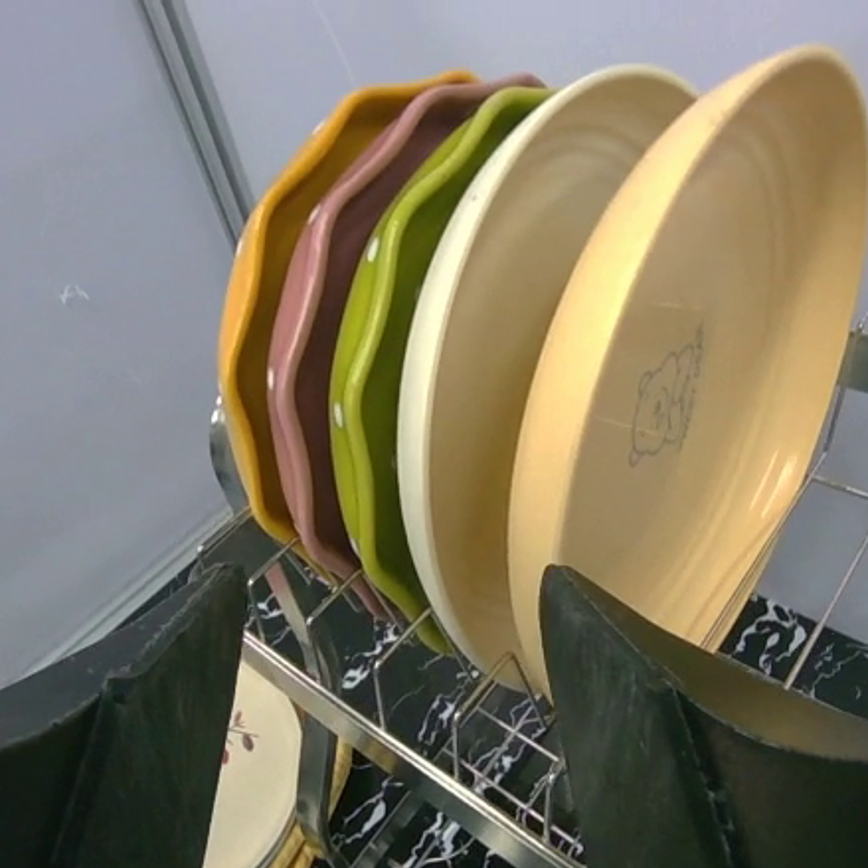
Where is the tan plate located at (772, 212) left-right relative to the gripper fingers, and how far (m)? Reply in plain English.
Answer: Compared with the fingertips, the tan plate located at (772, 212) sits off to the side by 0.113 m right.
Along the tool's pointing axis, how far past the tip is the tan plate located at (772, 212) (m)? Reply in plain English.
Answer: Measured along the approach axis, the fingertips are short of the tan plate located at (772, 212) by 0.126 m.
